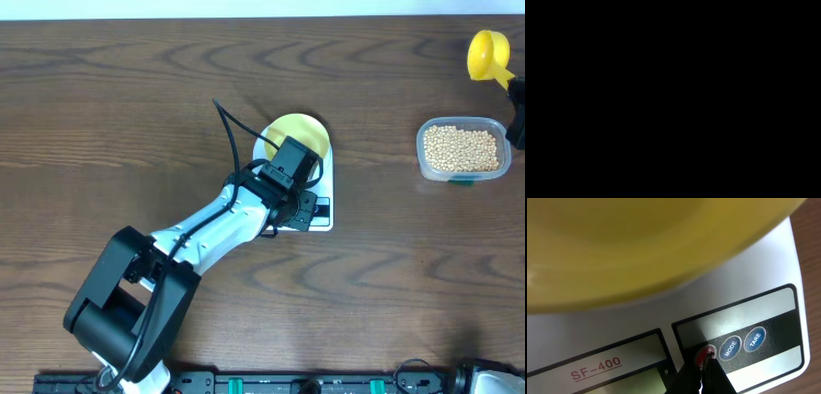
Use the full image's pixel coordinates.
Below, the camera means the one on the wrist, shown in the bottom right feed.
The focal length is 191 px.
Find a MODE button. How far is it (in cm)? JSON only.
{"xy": [730, 348], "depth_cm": 10.1}
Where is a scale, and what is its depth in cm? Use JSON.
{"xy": [759, 274], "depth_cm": 9.6}
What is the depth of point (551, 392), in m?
0.087
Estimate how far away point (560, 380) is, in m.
0.086
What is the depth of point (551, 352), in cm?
8.3
